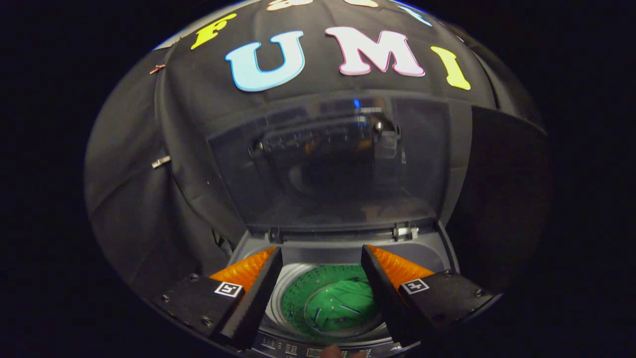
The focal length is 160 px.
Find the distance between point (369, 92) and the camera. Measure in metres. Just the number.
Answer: 0.489
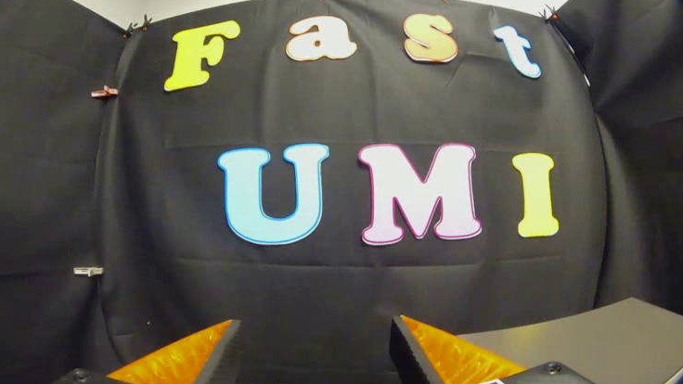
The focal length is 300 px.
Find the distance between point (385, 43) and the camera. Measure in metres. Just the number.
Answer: 0.908
